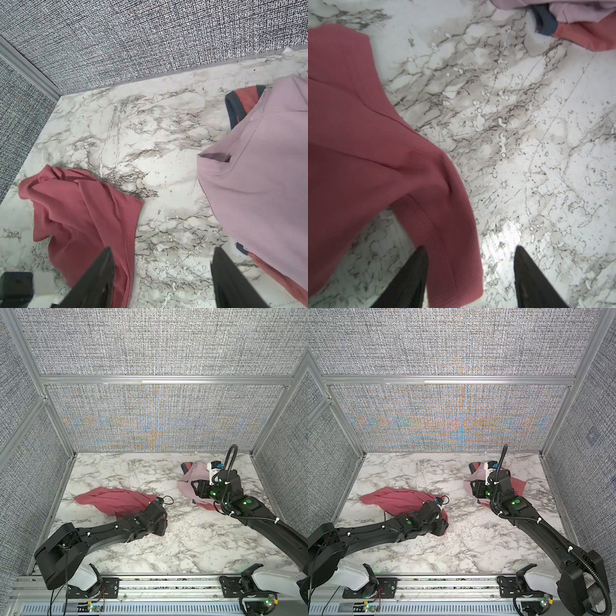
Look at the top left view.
**Question:** What's the along-axis gap between the gripper tips and the pale lilac-pink ribbed garment located at (305,181) in centimetres? Roughly is fine.
**Answer:** 10 centimetres

**Question:** What lateral correction lines the TCP up with the pale lilac-pink ribbed garment located at (305,181) in centimetres? Roughly is fine.
**Answer:** right: 16 centimetres

